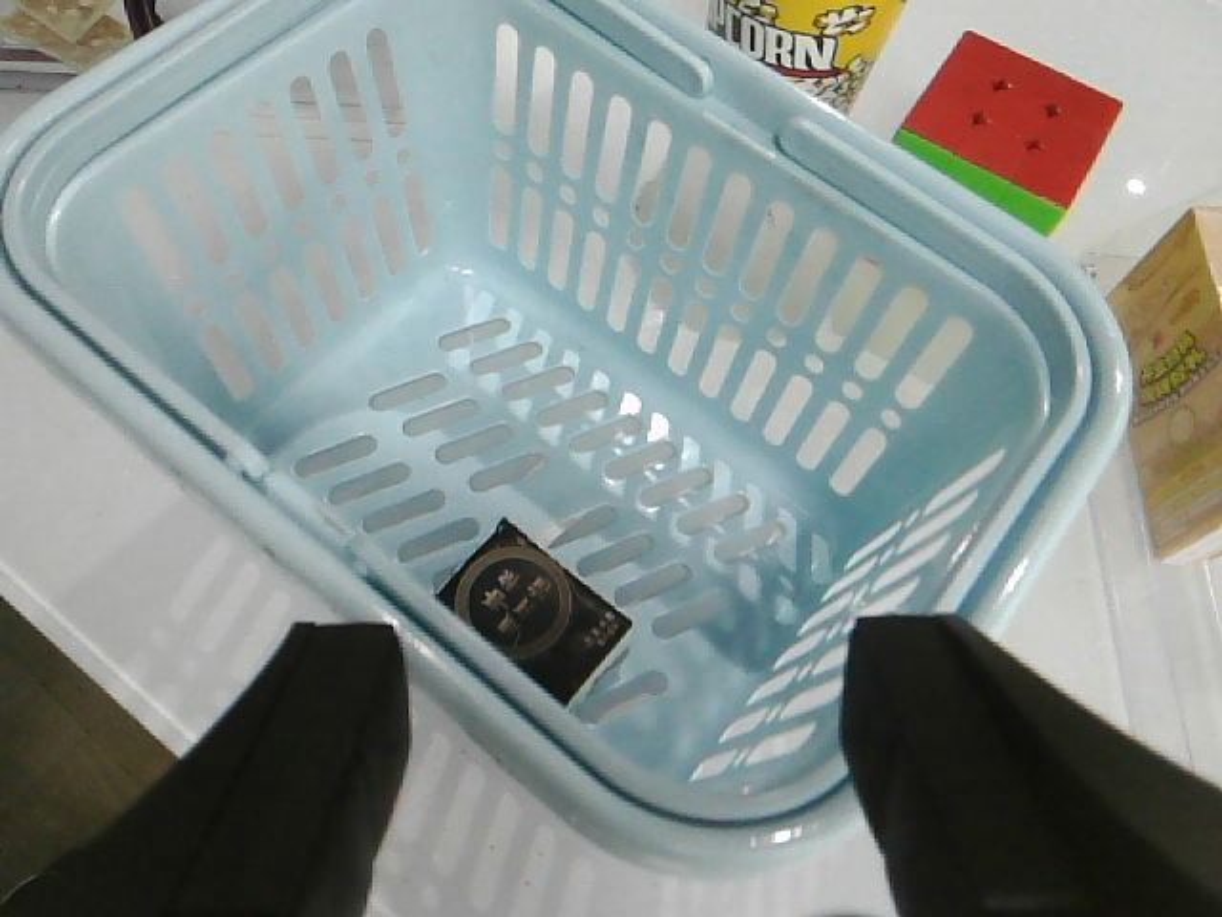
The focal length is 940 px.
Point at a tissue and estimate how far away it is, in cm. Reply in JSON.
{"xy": [533, 610], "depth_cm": 38.3}
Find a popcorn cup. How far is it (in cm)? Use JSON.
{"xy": [795, 44], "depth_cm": 47.3}
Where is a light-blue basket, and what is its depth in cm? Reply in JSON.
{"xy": [1039, 344], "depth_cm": 30.2}
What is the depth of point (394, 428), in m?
0.452
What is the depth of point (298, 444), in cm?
44.2
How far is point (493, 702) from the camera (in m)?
0.223
